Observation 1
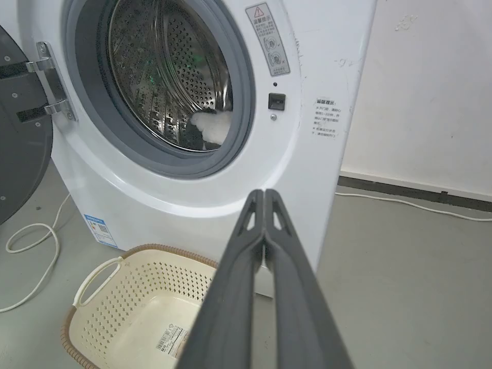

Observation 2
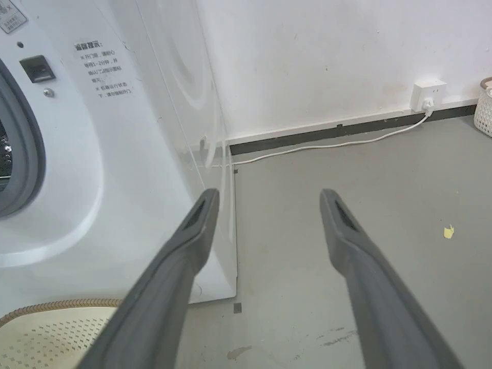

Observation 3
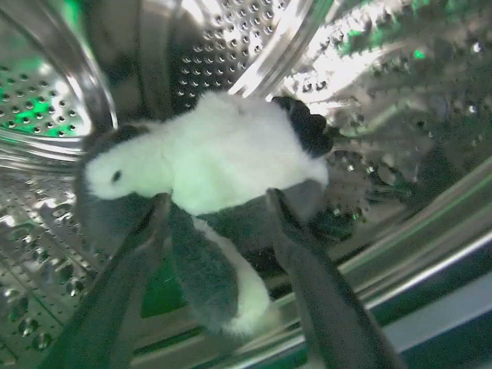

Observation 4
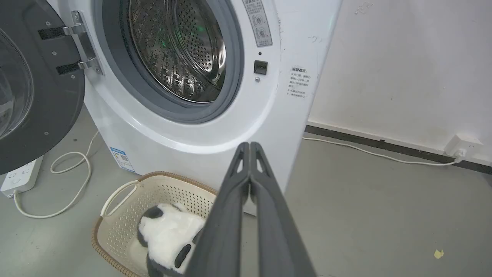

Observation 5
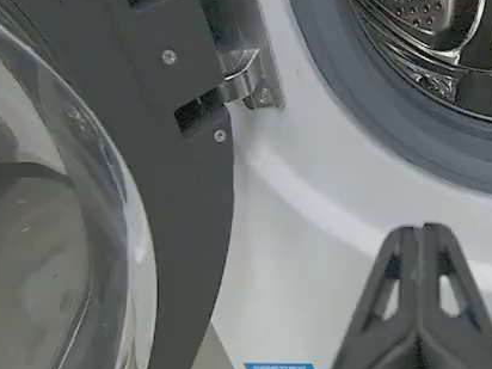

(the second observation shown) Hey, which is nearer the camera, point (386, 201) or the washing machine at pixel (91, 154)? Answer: the washing machine at pixel (91, 154)
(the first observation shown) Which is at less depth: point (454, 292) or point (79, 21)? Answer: point (79, 21)
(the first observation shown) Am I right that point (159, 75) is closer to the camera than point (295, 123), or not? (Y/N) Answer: N
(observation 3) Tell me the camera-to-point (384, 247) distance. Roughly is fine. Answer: ~12 centimetres
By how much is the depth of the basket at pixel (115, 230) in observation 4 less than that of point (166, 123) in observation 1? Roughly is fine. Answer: 15 centimetres
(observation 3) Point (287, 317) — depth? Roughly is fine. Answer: ~12 centimetres
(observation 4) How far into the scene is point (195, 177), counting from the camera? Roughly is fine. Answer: ~56 centimetres
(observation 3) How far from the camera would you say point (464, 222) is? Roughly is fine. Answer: ~11 centimetres
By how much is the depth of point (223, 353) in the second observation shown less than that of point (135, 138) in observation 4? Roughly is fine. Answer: 9 centimetres
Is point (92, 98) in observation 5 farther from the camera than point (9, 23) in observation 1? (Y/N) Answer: N
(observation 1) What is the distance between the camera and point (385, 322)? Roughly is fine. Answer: ~55 centimetres
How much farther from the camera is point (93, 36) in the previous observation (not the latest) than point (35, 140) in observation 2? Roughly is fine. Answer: 12 centimetres
